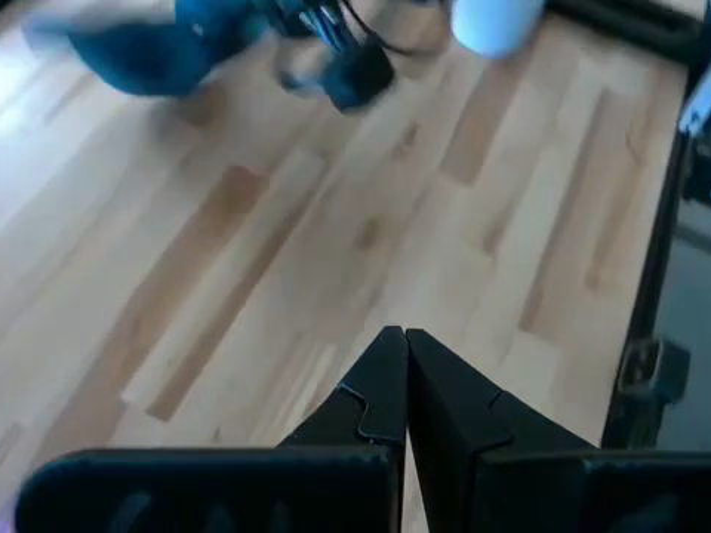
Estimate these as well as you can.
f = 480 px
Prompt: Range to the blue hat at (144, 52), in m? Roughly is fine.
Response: 0.36 m.

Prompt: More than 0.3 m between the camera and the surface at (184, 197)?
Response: Yes.

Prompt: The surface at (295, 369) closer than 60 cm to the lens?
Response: Yes.

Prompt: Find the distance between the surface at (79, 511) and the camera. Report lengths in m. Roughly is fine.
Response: 0.04 m.

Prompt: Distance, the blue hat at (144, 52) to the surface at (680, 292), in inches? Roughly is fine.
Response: 62 in.

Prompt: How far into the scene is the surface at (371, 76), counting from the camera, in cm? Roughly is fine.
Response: 33 cm.

